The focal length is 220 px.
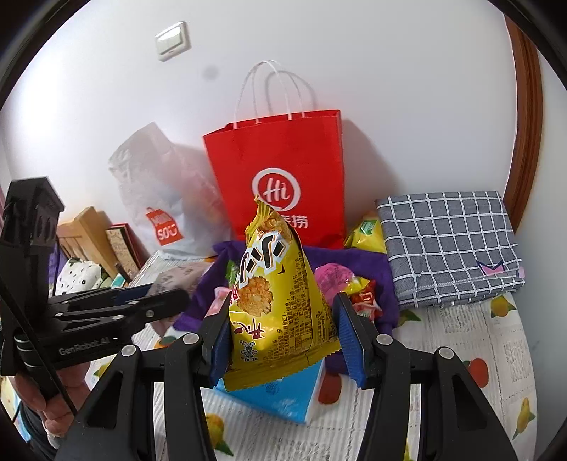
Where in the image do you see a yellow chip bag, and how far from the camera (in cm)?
(280, 305), 8.6 cm

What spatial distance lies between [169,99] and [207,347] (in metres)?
0.54

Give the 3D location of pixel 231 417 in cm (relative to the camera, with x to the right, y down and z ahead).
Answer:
(-7.7, 24.1, 21.9)

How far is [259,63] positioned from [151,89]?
0.951 feet

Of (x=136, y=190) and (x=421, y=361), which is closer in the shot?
(x=421, y=361)

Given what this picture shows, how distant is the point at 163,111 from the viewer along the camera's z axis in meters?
0.40

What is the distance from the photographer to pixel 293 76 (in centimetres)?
32.6

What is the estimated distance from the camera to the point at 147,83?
0.35 m

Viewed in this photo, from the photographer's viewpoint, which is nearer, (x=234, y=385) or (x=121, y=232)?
(x=234, y=385)

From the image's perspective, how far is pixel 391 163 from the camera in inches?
15.73

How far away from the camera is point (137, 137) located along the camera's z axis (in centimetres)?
29.7

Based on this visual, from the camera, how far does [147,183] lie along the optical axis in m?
0.34

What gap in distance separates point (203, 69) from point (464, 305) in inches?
27.17

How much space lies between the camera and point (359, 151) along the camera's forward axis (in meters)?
0.40

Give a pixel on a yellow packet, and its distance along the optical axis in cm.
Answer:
(367, 232), 40.6 cm

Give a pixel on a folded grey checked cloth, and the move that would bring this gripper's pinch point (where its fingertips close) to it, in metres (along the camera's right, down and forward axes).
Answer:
(450, 245), offset (0.316, -0.029, 0.211)

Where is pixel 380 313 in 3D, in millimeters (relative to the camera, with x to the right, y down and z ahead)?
(138, 107, 293)

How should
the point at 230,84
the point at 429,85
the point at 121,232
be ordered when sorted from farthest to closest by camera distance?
the point at 121,232 > the point at 230,84 > the point at 429,85

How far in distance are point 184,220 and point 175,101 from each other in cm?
28.6

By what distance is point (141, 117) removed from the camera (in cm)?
41.2
